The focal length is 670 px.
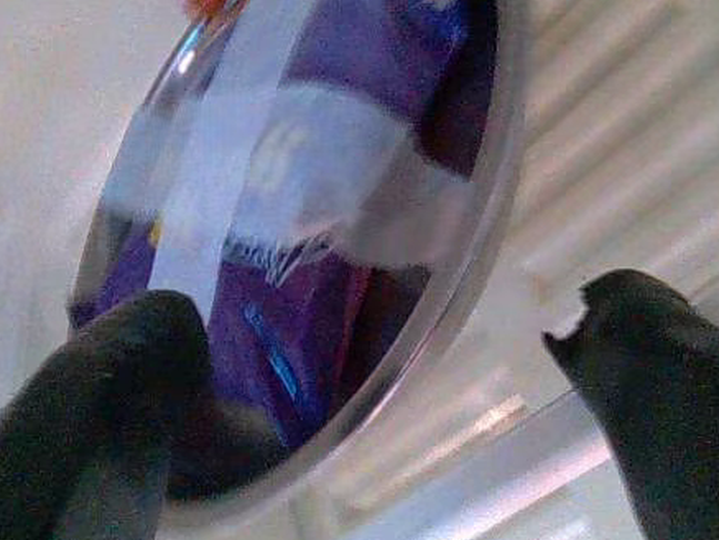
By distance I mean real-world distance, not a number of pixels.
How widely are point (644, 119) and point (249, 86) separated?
0.173 metres

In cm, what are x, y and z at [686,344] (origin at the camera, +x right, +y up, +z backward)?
(3.6, -0.8, -7.3)

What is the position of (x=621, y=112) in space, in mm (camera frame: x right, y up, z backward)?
(103, 62, -262)

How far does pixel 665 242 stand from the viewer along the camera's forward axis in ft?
0.781

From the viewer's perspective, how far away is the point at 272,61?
14.4 centimetres

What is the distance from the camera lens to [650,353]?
78 mm

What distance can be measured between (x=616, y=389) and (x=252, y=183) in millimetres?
80

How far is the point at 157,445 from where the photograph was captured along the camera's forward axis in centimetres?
7.6

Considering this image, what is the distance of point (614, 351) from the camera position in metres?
0.086

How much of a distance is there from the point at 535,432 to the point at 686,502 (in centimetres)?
3.2

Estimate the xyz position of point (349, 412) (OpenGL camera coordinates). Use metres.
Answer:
(-0.002, -0.024, -0.113)

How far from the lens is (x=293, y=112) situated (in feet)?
0.441

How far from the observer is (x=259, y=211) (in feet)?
0.424

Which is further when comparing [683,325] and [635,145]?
[635,145]

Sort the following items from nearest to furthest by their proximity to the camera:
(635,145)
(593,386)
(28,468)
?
1. (28,468)
2. (593,386)
3. (635,145)

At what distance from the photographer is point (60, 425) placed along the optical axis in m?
0.066

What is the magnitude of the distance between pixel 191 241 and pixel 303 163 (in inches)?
1.28

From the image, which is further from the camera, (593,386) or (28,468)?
(593,386)

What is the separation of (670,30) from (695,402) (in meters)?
0.230

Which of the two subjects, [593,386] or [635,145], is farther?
[635,145]

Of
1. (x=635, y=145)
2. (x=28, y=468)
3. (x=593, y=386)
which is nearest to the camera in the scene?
(x=28, y=468)

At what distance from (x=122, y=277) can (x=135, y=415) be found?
0.113 m

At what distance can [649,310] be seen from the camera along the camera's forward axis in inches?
3.31
